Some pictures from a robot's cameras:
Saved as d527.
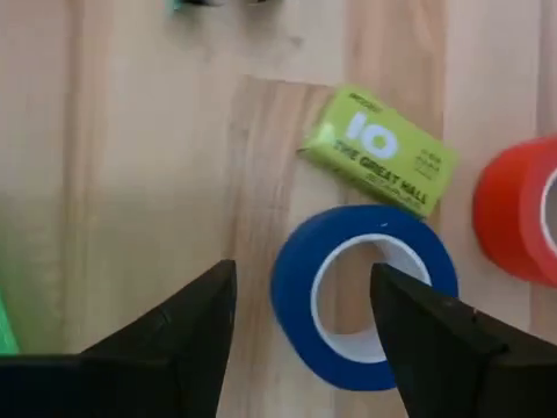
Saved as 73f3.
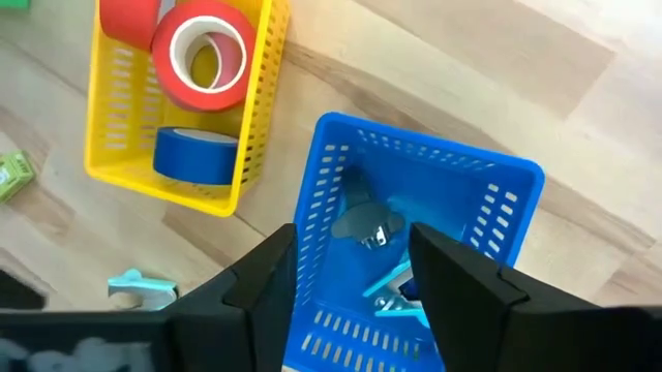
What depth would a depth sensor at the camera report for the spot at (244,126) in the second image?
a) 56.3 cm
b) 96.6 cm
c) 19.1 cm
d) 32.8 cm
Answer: c
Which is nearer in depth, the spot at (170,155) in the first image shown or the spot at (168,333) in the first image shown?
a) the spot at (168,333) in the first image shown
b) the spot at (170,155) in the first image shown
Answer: a
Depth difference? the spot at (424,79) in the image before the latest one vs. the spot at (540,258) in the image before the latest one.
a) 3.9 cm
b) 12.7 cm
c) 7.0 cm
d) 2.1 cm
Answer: d
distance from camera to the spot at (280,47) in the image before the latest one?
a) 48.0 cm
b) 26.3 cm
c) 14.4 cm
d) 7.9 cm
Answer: c
